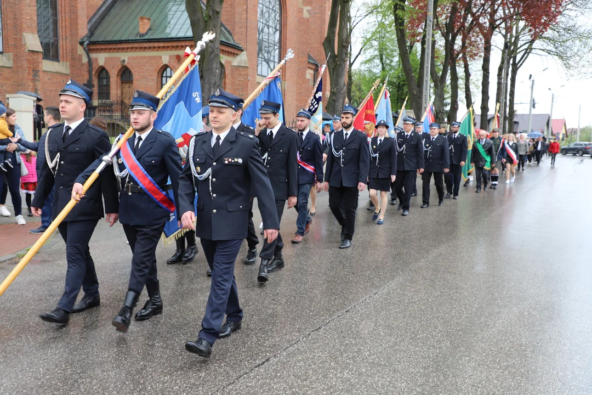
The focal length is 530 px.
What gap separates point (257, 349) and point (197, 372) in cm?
57

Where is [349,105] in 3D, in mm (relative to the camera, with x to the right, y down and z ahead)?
(836, -1421, 8195)

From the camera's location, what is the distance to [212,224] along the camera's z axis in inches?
159

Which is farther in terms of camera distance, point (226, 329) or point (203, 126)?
point (203, 126)

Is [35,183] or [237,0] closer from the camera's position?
[35,183]

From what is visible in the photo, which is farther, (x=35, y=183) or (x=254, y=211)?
(x=254, y=211)

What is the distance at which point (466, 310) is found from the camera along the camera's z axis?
16.8ft

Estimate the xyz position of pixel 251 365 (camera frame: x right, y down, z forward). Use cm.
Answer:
(-32, 121, 382)

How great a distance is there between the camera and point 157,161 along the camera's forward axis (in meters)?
4.47

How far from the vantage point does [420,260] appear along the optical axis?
713 centimetres

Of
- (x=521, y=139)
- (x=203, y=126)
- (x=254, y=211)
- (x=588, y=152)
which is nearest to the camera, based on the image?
(x=203, y=126)

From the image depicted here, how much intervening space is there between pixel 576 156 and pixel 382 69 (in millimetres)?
25704

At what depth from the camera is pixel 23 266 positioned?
14.3 feet

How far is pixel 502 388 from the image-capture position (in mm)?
3574

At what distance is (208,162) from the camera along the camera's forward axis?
409cm

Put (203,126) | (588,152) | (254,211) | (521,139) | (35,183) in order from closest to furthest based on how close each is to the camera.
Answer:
1. (203,126)
2. (35,183)
3. (254,211)
4. (521,139)
5. (588,152)

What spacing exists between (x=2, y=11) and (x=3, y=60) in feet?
7.77

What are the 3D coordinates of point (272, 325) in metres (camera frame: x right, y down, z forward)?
(-0.20, 1.12, 4.63)

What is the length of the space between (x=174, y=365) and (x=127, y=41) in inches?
1148

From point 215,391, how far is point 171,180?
1.88 metres

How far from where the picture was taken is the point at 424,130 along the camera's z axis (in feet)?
54.3

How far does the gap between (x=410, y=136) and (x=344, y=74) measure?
5.54 meters

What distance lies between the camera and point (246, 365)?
3.82 metres
